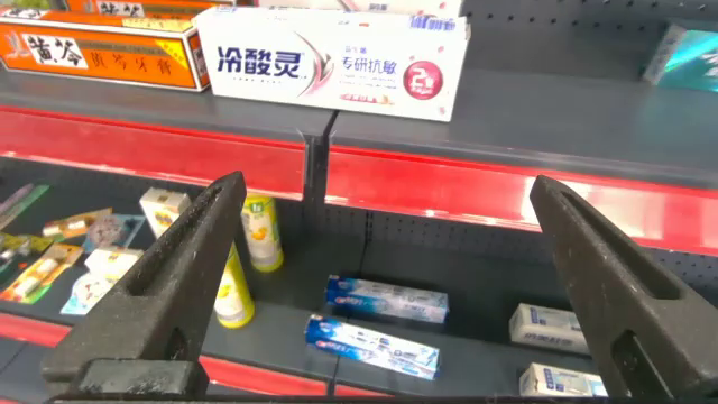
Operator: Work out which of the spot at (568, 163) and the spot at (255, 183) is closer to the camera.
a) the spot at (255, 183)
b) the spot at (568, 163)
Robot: b) the spot at (568, 163)
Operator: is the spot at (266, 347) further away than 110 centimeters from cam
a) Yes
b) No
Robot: b) No
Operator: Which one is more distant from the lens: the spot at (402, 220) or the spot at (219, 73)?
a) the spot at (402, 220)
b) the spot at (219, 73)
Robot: a) the spot at (402, 220)
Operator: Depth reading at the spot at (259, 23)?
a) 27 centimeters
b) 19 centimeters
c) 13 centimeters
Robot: a) 27 centimeters
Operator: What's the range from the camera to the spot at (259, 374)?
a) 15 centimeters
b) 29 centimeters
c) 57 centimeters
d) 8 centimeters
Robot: c) 57 centimeters
